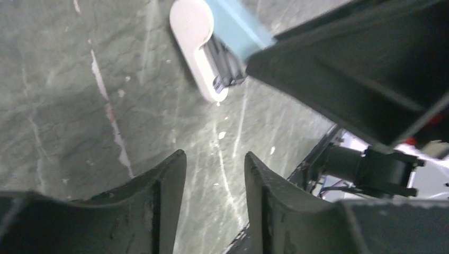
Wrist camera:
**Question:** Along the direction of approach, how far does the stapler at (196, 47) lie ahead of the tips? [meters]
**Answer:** 0.036 meters

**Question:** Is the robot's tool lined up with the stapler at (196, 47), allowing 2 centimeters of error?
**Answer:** No

